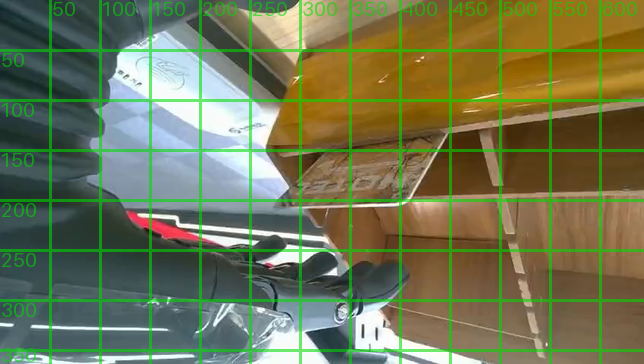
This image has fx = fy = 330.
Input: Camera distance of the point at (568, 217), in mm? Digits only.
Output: 167
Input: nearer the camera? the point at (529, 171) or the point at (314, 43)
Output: point at (529, 171)
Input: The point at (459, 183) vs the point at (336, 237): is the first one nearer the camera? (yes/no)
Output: yes
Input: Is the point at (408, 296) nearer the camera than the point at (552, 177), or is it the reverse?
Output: point at (552, 177)
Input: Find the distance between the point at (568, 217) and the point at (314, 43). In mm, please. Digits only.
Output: 162
